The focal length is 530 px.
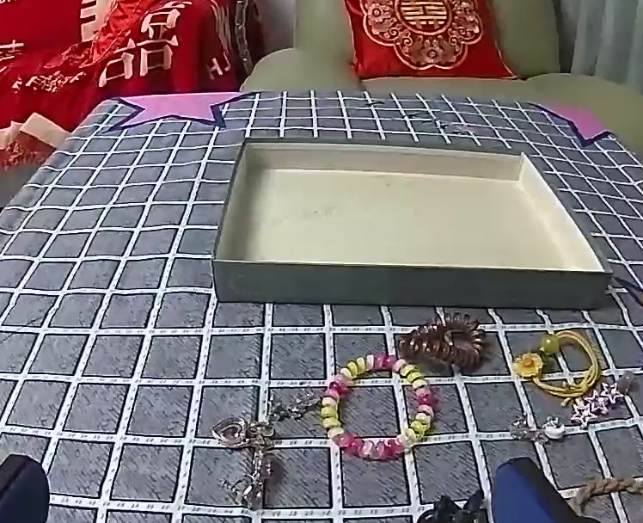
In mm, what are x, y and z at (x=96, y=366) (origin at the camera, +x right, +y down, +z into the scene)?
(-141, 65, 307)

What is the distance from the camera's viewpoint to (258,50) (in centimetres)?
167.9

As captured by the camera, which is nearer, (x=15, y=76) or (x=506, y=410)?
(x=506, y=410)

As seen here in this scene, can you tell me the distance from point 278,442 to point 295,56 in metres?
0.980

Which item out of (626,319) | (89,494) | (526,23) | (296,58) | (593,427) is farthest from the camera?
(526,23)

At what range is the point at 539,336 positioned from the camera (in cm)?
34.4

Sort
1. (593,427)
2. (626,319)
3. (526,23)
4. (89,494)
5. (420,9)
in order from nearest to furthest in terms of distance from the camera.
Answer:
(89,494)
(593,427)
(626,319)
(420,9)
(526,23)

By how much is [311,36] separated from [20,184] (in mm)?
859

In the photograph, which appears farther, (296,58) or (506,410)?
(296,58)

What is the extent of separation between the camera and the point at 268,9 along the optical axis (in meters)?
1.720

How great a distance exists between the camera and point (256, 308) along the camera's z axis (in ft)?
1.169

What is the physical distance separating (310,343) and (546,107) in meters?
0.638

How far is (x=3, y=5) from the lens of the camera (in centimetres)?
142.5

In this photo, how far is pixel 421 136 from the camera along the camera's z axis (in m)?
0.622

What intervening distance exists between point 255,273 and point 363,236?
115 mm

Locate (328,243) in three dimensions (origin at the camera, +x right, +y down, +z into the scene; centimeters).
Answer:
(0.6, -1.5, 41.9)

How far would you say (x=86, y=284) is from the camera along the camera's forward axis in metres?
0.373

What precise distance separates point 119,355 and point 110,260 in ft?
0.360

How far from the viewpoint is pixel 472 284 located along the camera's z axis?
0.353m

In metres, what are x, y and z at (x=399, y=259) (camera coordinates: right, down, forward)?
(0.060, -0.002, 0.404)

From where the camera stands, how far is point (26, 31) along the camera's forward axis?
57.26 inches

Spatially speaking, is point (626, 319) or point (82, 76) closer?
point (626, 319)

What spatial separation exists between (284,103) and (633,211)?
46.6 cm
